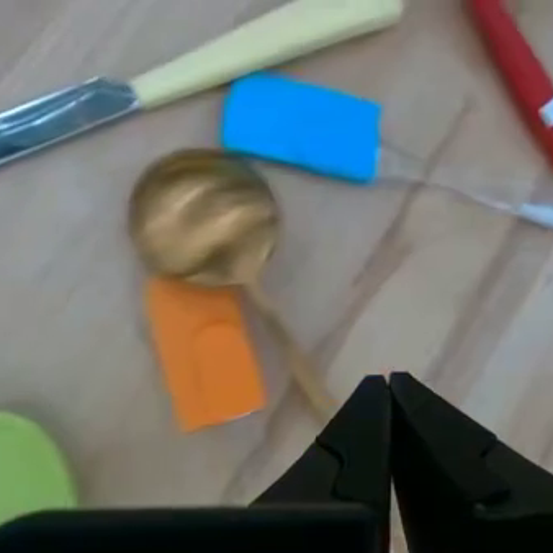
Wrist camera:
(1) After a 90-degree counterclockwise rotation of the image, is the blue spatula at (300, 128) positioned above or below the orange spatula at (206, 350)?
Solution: above
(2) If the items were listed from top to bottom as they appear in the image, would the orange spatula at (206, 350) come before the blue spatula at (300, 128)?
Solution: no
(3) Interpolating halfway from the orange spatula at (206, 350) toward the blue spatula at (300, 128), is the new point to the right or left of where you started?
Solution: right
